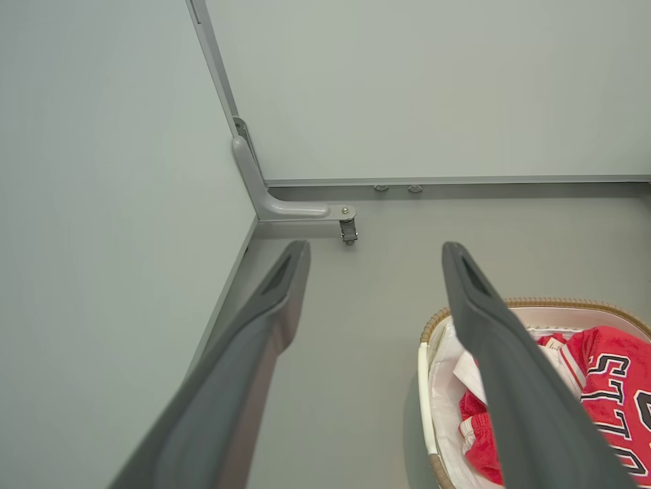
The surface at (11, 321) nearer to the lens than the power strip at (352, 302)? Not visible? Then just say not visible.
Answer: not visible
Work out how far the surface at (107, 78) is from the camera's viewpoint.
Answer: Around 13.3 inches.
